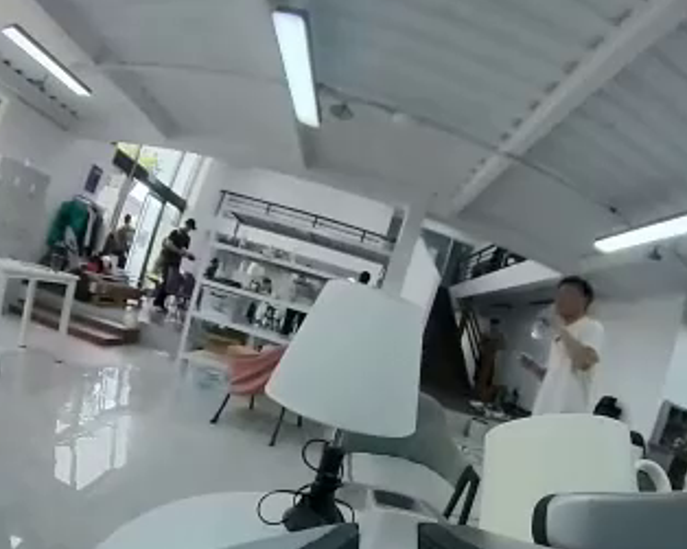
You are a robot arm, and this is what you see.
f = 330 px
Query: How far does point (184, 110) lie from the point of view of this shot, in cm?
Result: Around 376.9 cm
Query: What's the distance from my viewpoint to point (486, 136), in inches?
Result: Around 107.8 in
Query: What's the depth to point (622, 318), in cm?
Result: Around 408.8 cm
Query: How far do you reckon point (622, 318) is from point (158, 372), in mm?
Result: Around 6250 mm
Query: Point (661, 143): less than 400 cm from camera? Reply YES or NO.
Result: YES
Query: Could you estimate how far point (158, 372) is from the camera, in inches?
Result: Around 118.9 in
